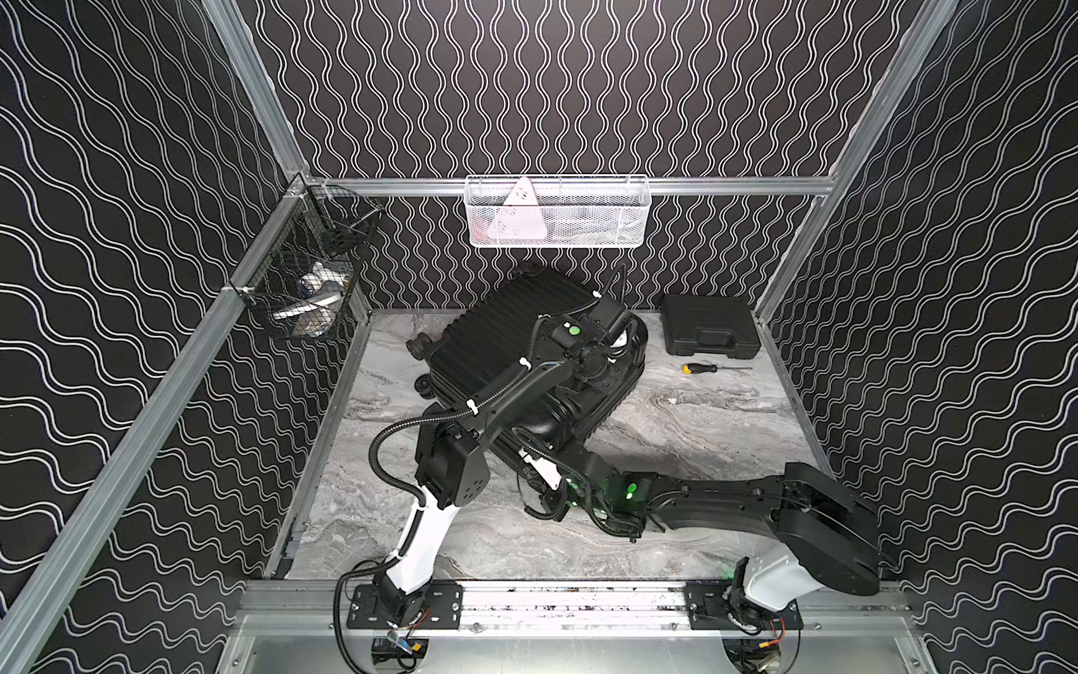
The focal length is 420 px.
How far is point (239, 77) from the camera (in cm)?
76.8
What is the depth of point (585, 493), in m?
0.63
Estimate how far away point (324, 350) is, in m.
1.07
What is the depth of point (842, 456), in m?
0.93
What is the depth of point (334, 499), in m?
0.88
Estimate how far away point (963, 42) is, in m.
0.68
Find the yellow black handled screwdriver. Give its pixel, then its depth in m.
(689, 368), 1.077 m
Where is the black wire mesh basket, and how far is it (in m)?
(301, 282), 0.855 m
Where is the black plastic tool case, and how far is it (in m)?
(718, 325), 1.126 m
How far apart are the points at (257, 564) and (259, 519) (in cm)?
8.2
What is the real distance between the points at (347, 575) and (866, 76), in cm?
129.2
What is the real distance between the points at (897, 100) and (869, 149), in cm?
9.1
